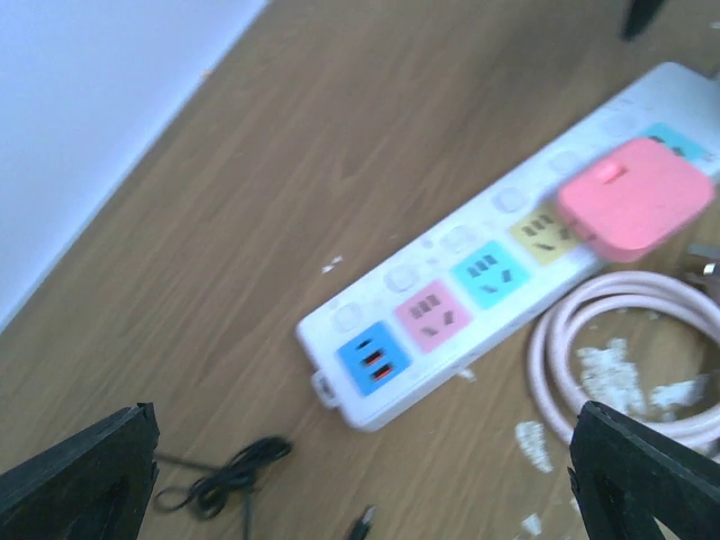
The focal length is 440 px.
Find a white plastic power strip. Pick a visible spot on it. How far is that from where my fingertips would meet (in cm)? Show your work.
Where the fingertips would meet: pixel (361, 433), depth ≈ 9.5 cm
White plastic power strip: pixel (493, 264), depth ≈ 25.9 cm
Ahead = object depth − fingertip depth = 25.9 − 9.5 = 16.4 cm
Right of the fingertips ≈ 7.9 cm
Down from the fingertips ≈ -4.0 cm
Distance = √(ahead² + right² + down²) = √(16.4² + 7.9² + (-4.0)²) = 18.6 cm
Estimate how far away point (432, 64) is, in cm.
38.8
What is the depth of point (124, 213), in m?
0.422
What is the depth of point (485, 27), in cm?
39.0
